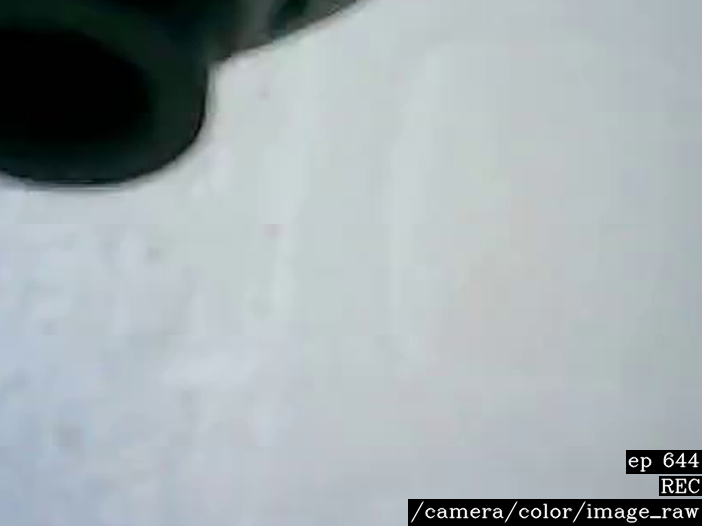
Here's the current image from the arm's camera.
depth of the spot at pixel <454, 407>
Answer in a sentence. The camera is 0.262 metres from the spot at pixel <454, 407>.
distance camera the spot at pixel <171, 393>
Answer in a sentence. The spot at pixel <171, 393> sits about 0.274 metres away.
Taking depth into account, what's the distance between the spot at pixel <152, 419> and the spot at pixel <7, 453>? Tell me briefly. 0.052 metres or so.
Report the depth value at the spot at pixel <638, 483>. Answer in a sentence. The depth is 0.259 metres.
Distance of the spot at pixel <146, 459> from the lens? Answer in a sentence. It's 0.280 metres away.
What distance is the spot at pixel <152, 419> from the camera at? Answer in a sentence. It's 0.277 metres away.
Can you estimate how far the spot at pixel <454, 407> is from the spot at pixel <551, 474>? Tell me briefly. roughly 0.042 metres
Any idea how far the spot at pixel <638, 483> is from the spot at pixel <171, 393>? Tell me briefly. Somewhere around 0.163 metres.
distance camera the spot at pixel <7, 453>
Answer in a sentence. The camera is 0.285 metres from the spot at pixel <7, 453>.
